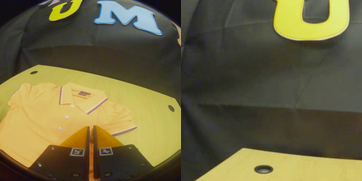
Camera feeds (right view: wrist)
nearest to cam (pixel (200, 39)|pixel (271, 110)) = Pixel (271, 110)
nearest to cam (pixel (328, 24)|pixel (253, 45)) = Pixel (328, 24)
depth of pixel (265, 123) = 66 centimetres
measured depth of pixel (264, 41) = 70 centimetres
pixel (281, 73) depth value = 66 centimetres
